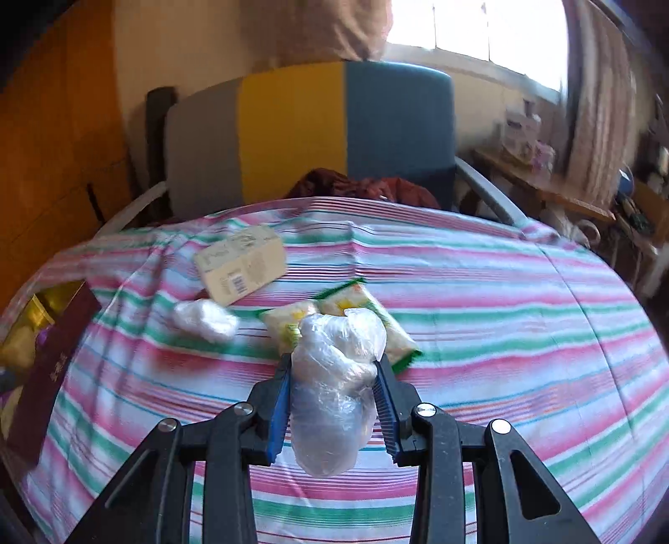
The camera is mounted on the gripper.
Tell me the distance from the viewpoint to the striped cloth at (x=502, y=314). approx. 241 millimeters
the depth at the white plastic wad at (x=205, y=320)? approx. 207 millimeters
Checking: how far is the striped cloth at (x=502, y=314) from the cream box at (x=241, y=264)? approx. 290 millimeters
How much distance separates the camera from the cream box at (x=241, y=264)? approx. 254 millimeters
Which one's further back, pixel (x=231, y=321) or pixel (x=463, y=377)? pixel (x=231, y=321)
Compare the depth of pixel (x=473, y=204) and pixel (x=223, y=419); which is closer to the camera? pixel (x=223, y=419)
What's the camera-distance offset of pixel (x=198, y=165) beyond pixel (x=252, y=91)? approx. 146 millimeters
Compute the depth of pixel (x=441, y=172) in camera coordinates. approx. 749 millimeters
